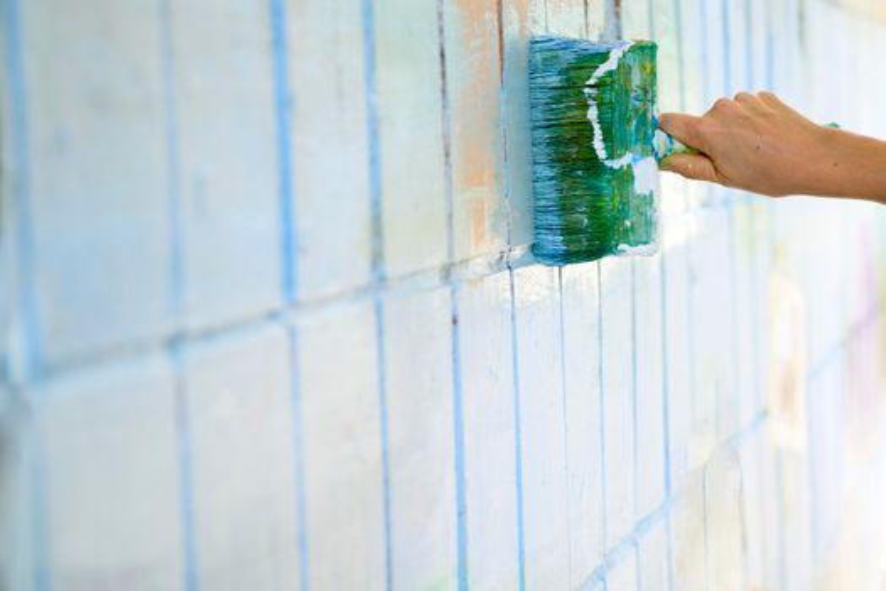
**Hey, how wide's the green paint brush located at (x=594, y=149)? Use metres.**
About 0.16 m across.

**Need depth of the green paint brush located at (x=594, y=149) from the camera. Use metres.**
Looks like 1.32 m.

